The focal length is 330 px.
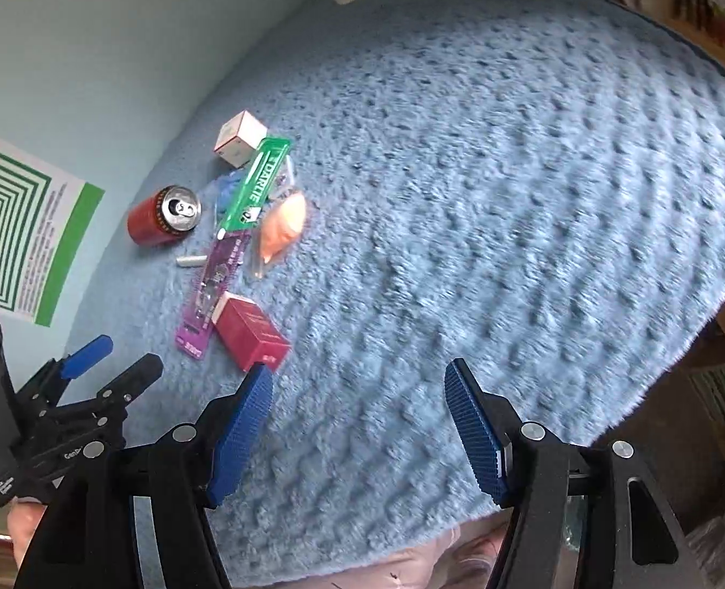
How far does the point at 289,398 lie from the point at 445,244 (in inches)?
6.09

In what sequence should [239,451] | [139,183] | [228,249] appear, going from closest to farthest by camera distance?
[239,451] < [228,249] < [139,183]

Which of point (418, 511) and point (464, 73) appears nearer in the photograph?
point (418, 511)

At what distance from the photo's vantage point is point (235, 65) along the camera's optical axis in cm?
46.9

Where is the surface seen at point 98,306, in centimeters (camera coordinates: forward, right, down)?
(53.0, -54.8, 3.0)

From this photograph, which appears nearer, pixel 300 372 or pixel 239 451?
pixel 239 451

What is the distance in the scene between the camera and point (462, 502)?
0.522 ft

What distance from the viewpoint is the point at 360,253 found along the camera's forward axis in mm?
233

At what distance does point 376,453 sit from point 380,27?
1.380ft

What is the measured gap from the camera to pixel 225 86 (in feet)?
1.496

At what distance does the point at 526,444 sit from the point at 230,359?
0.854 feet

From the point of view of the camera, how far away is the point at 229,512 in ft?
0.780

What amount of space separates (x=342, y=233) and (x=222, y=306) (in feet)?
0.371

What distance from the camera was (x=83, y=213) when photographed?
0.507 meters

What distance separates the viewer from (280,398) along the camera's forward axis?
0.236 m

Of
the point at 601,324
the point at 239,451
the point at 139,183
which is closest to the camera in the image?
the point at 239,451

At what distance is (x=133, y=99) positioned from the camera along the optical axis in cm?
41.5

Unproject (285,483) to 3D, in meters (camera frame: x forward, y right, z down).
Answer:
(0.219, -0.058, 0.144)

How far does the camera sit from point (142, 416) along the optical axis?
1.123 ft

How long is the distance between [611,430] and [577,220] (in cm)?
12.1

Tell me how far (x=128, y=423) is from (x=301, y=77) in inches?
20.60

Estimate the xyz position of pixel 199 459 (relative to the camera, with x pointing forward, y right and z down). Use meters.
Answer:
(0.068, -0.040, 0.041)
